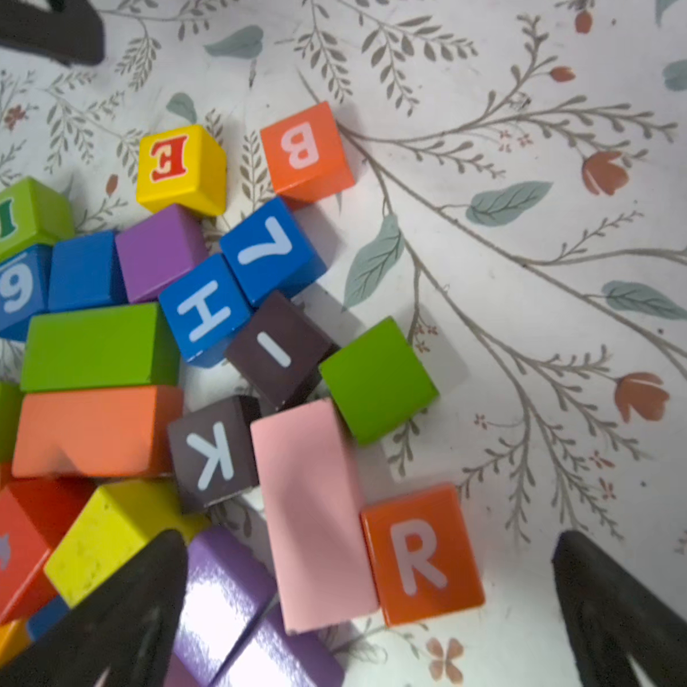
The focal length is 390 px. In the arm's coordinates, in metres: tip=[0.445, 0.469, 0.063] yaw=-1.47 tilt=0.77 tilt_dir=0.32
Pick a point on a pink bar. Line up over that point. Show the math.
Pink bar: pixel (311, 512)
Spot straight below the gripper: (387, 542)
Gap right in the image: about -0.024 m
Gap up in the image: about 0.007 m
Image right, in the arm's axes = (cos(yaw), sin(yaw)) = (cos(-1.47), sin(-1.47)) = (0.101, -0.995)
Image up, in the arm's axes = (-sin(yaw), cos(yaw)) = (0.995, 0.101)
Move = gap right * image right + gap up * image up = -0.024 * (0.101, -0.995) + 0.007 * (0.995, 0.101) = (0.005, 0.025) m
Goal = tip + move = (0.445, 0.469) + (0.005, 0.025) = (0.450, 0.494) m
Length of the move = sqrt(0.005^2 + 0.025^2) = 0.025 m
Lined up before the move (within 0.02 m)? 0.025 >= 0.02, so no
